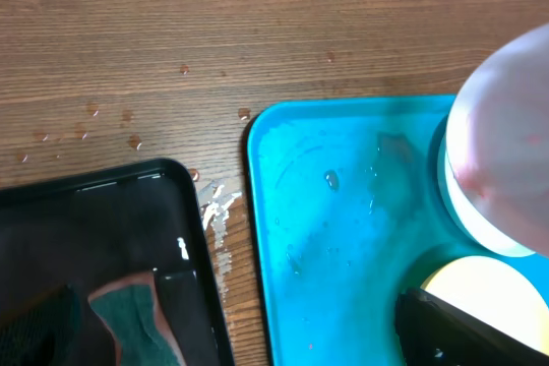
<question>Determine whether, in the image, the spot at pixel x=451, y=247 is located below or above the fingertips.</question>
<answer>In the image, the spot at pixel x=451, y=247 is above the fingertips.</answer>
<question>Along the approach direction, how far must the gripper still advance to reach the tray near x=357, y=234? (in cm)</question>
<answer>21.5 cm in the pointing direction.</answer>
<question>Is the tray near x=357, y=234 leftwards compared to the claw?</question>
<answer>nope</answer>
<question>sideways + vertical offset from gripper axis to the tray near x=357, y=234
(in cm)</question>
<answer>You'd move 12.5 cm right and 12.6 cm down.</answer>
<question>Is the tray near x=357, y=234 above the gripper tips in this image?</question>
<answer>Yep.</answer>
